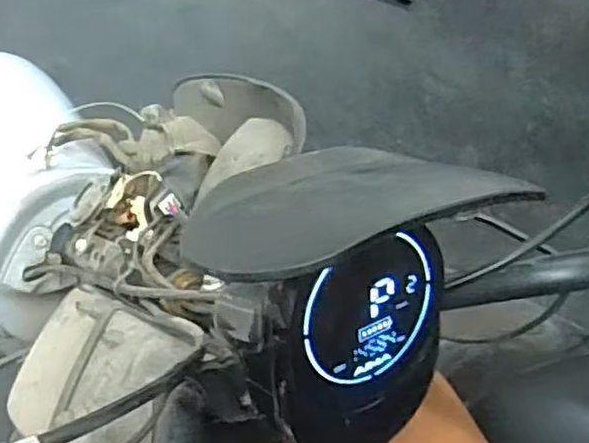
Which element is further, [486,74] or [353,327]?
[486,74]

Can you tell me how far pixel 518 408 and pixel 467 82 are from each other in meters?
0.89

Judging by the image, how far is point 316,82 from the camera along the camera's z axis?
1389 millimetres

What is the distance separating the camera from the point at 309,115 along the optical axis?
4.542ft

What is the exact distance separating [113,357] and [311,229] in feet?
0.87

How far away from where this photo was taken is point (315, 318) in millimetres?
322

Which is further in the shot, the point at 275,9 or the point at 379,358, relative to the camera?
the point at 275,9

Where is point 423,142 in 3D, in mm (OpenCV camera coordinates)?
(271, -170, 1461)

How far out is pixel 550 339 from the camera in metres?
0.98

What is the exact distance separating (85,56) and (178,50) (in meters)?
0.19

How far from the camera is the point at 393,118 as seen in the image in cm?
143.1

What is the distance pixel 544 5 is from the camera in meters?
1.47

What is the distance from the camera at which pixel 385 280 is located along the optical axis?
344 mm

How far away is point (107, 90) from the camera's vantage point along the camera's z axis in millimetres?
1339

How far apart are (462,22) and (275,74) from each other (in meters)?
0.42

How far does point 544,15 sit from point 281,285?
4.434 ft

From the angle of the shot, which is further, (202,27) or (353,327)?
(202,27)

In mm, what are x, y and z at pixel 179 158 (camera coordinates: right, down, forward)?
(-95, -52, 538)

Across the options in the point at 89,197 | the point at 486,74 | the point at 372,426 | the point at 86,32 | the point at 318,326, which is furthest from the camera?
the point at 486,74

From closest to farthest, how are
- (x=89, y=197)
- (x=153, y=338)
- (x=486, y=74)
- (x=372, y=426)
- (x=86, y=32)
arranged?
(x=372, y=426) < (x=153, y=338) < (x=89, y=197) < (x=86, y=32) < (x=486, y=74)

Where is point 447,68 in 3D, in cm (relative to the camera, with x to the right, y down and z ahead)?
(32.3, -32.7, 145.9)

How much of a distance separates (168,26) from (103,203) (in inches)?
31.58

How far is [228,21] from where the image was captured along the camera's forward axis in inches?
53.48
